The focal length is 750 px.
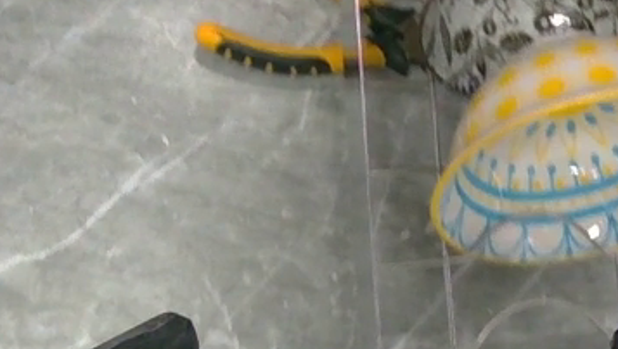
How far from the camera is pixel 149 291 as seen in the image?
1.082 ft

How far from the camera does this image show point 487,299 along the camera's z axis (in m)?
0.35

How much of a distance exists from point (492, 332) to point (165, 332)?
0.24 m

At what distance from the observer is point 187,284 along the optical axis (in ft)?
1.09

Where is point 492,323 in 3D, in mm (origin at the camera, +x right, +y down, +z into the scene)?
(89, 72, 349)

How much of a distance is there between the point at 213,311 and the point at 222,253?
26 mm

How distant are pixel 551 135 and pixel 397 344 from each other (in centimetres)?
12.3

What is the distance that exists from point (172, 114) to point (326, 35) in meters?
0.08

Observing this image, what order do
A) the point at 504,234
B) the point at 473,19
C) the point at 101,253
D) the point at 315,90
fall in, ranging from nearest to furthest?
the point at 473,19, the point at 504,234, the point at 101,253, the point at 315,90

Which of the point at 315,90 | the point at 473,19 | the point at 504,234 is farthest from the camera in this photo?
the point at 315,90

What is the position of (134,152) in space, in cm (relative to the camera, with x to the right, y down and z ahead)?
(-7.4, -0.9, 34.2)

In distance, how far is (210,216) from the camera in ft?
1.12

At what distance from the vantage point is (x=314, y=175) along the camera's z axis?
13.85 inches

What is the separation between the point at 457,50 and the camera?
0.29m

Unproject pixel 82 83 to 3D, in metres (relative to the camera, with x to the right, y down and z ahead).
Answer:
(-0.095, -0.038, 0.346)

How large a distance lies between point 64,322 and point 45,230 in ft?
0.13

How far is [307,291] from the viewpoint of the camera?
33.9 cm

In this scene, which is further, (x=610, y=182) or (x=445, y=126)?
(x=445, y=126)

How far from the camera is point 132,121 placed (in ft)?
1.13

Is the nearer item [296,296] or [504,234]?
[504,234]

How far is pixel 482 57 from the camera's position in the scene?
285 mm

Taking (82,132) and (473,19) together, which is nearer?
(473,19)
